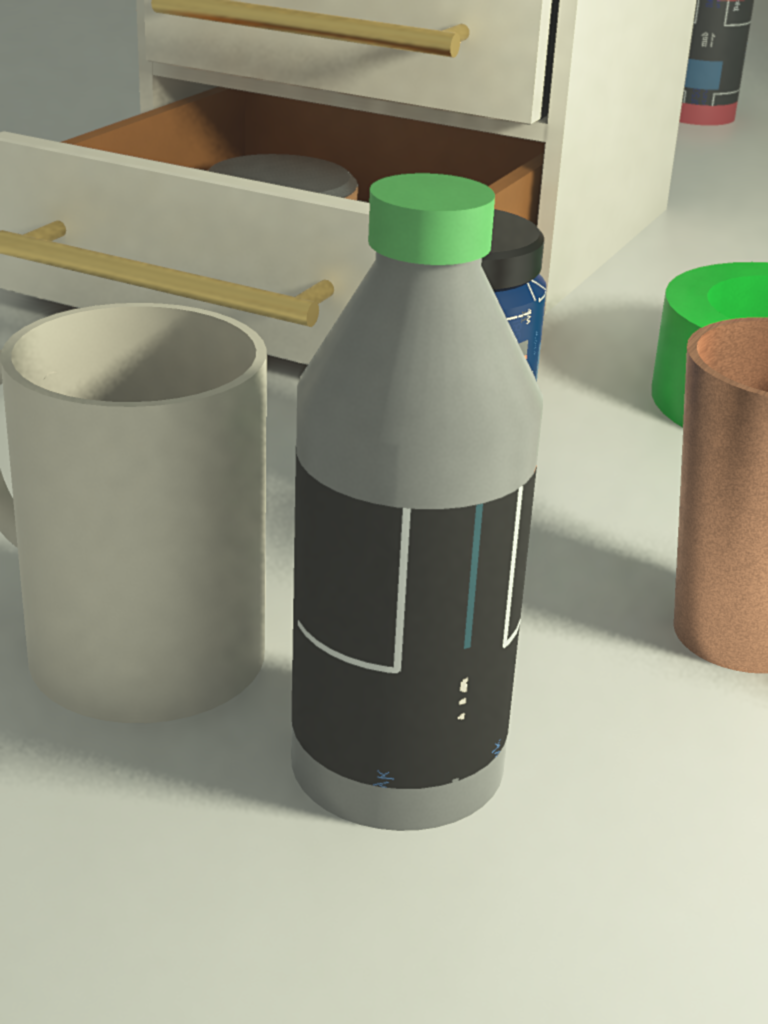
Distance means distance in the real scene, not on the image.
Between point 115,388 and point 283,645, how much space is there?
0.100 meters

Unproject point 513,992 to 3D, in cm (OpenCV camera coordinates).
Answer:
(3.2, 11.8, 35.7)

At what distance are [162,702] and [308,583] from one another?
0.083m

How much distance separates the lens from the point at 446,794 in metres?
0.403

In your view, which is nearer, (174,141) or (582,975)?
(582,975)

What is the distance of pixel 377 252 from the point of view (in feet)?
1.142

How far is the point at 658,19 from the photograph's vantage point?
2.627 ft

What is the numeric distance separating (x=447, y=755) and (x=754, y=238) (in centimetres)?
57.3

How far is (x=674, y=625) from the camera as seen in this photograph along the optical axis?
0.500 m

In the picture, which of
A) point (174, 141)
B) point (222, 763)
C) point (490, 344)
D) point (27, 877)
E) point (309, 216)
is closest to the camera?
point (490, 344)

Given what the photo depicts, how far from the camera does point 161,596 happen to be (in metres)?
0.422

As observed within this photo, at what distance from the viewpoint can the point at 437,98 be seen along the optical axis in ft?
2.353

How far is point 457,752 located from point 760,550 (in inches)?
4.89

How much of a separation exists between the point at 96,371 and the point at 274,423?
0.173m

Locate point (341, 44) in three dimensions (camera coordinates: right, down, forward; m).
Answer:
(-0.021, -0.234, 0.728)

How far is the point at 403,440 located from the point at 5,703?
0.574 ft

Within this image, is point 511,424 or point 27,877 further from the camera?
point 27,877

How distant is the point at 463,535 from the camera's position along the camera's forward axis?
0.362 meters

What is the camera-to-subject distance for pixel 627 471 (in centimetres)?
60.3

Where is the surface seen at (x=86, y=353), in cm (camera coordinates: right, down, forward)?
(-9.3, -5.0, 45.5)

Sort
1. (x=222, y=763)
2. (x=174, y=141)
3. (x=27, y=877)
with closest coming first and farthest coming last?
1. (x=27, y=877)
2. (x=222, y=763)
3. (x=174, y=141)

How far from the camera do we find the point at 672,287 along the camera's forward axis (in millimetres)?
658
